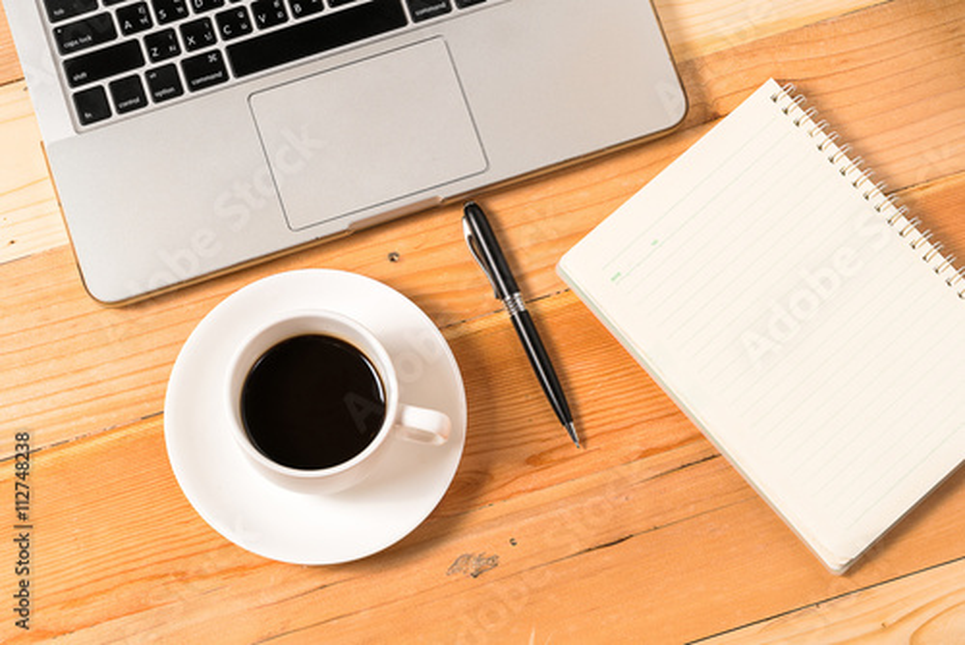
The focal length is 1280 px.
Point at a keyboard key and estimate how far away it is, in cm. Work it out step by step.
Pixel: (103, 62)
Opposite edges: (68, 74), (141, 53)
Apparent size = sqrt((141 - 68)^2 + (74 - 53)^2) = 76 px
Real size ≈ 3.9 cm
Depth = focal length * real size / apparent size = 1280 * 3.9 / 76 = 65.7 cm
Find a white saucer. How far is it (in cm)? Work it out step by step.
Pixel: (288, 508)
Opposite edges: (184, 485), (454, 362)
Apparent size = sqrt((454 - 184)^2 + (485 - 362)^2) = 297 px
Real size ≈ 14.8 cm
Depth = focal length * real size / apparent size = 1280 * 14.8 / 297 = 63.8 cm
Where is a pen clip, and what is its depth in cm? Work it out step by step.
Pixel: (479, 255)
Opposite edges: (464, 219), (498, 298)
Apparent size = sqrt((498 - 464)^2 + (298 - 219)^2) = 86 px
Real size ≈ 4.6 cm
Depth = focal length * real size / apparent size = 1280 * 4.6 / 86 = 68.5 cm
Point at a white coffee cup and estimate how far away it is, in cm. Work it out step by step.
Pixel: (390, 391)
Opposite edges: (234, 352), (439, 445)
Apparent size = sqrt((439 - 234)^2 + (445 - 352)^2) = 225 px
Real size ≈ 10.6 cm
Depth = focal length * real size / apparent size = 1280 * 10.6 / 225 = 60.3 cm
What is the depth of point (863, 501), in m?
0.636
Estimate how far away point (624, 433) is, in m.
0.669
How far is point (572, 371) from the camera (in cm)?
67.5
